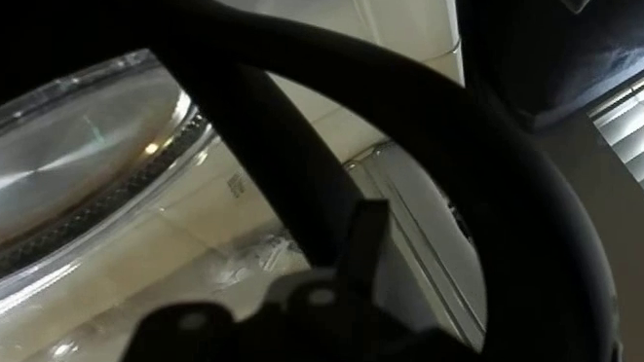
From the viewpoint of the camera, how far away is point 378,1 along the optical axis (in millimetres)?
367

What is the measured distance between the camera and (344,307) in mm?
114

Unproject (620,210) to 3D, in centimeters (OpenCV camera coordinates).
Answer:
(52.9, 5.5, 121.0)

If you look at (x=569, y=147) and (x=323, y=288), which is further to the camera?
(x=569, y=147)

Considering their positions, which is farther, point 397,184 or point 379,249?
point 397,184

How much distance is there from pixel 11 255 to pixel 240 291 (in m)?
0.223

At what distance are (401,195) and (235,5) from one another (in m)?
0.245

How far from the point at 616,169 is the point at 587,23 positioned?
35.3 cm

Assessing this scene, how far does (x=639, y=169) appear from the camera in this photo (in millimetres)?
1255

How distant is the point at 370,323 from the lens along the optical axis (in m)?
0.109

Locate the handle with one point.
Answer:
[544, 260]

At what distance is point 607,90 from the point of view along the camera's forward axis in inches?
47.69

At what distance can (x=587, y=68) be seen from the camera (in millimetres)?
1047

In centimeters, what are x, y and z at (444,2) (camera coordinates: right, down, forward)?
(6.9, -10.1, 39.5)

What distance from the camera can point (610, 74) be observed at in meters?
1.082

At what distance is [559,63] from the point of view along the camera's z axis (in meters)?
1.030

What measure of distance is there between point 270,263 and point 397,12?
0.212m
